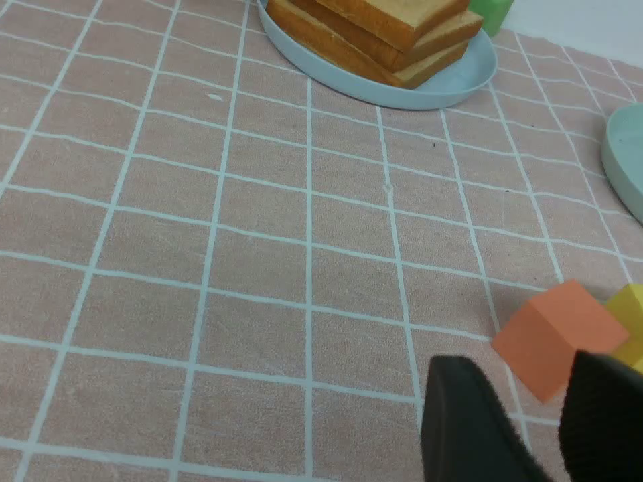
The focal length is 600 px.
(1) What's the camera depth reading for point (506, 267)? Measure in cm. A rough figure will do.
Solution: I'd say 34 centimetres.
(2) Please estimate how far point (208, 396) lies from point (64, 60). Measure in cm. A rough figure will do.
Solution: Close to 23 centimetres.
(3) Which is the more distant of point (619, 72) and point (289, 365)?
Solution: Point (619, 72) is the more distant one.
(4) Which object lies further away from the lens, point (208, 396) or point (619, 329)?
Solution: Point (619, 329), it's more distant.
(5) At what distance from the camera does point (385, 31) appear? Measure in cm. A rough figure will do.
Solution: 39 centimetres, roughly.
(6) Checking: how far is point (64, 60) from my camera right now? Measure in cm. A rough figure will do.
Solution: 35 centimetres, roughly.
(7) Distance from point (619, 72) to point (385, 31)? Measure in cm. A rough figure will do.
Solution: I get 32 centimetres.
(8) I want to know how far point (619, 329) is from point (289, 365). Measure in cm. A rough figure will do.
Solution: Around 14 centimetres.
